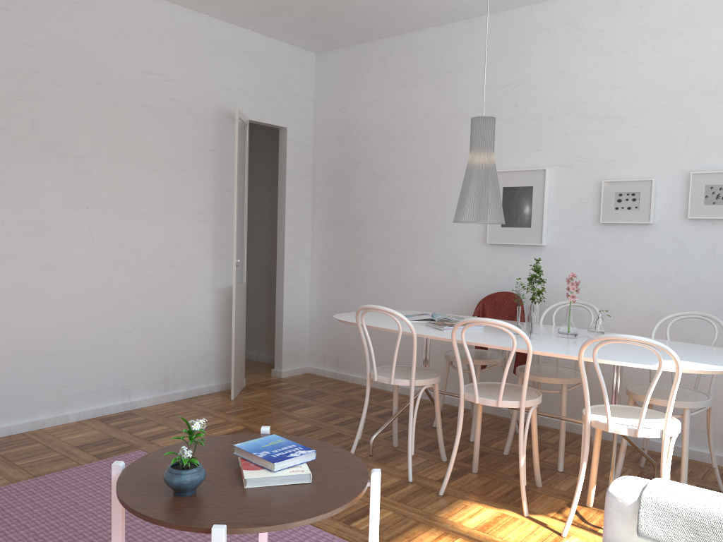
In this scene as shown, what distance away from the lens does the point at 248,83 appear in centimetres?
507

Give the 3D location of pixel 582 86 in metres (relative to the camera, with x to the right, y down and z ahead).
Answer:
(1.45, -1.29, 4.12)

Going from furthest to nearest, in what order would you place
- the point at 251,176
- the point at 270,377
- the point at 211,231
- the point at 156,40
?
the point at 251,176 > the point at 270,377 > the point at 211,231 > the point at 156,40

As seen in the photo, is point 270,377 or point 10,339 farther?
point 270,377

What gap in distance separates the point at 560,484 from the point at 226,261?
3003mm

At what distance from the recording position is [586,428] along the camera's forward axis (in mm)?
2722

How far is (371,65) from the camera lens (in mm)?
5234

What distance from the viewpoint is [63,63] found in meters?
3.94

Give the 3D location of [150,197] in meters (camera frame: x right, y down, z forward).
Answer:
(-1.50, -0.60, 4.47)

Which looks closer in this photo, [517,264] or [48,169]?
[48,169]

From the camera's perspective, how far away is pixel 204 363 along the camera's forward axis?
16.2 ft

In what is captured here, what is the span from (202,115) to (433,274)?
2.16 metres

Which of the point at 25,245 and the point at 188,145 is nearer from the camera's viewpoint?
the point at 25,245

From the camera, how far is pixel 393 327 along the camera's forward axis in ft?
11.6

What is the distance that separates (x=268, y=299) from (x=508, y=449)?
10.2 feet

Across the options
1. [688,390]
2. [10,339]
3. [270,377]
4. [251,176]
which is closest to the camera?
[688,390]

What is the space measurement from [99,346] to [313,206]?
2289mm

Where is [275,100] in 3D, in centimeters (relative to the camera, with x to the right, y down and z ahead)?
(-73, -154, 530)

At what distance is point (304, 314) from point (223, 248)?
43.5 inches

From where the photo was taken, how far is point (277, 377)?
219 inches

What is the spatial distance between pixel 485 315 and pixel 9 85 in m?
3.34

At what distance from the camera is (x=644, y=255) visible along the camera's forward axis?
3.90m

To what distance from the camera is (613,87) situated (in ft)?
13.1
